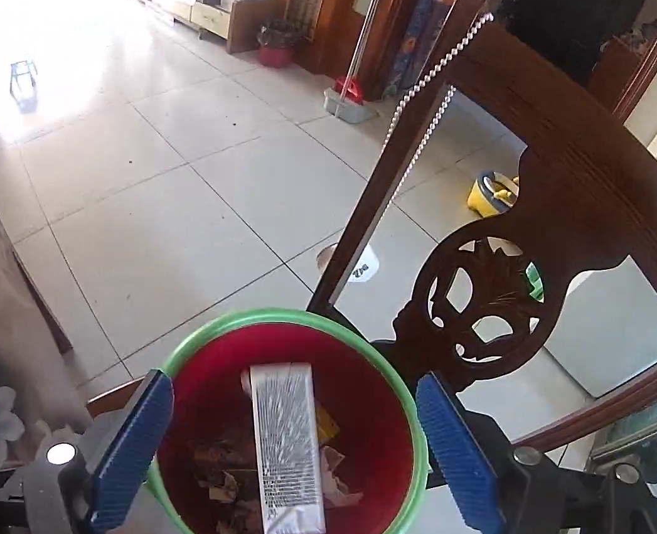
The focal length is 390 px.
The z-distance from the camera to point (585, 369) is 1.214 m.
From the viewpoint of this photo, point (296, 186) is 1.456 m away.
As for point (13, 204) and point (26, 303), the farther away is point (13, 204).
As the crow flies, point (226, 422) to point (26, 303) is 0.269 m.
